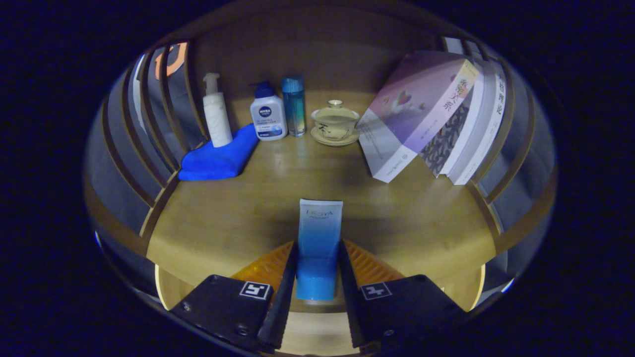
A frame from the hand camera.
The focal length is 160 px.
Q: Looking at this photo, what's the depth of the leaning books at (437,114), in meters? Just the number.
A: 0.12
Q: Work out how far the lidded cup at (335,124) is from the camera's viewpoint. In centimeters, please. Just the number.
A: 23
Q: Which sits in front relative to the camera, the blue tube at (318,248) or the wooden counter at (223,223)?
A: blue tube
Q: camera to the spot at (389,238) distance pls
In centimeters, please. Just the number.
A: 15
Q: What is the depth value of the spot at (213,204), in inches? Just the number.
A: 7
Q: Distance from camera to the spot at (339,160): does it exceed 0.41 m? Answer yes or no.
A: No.
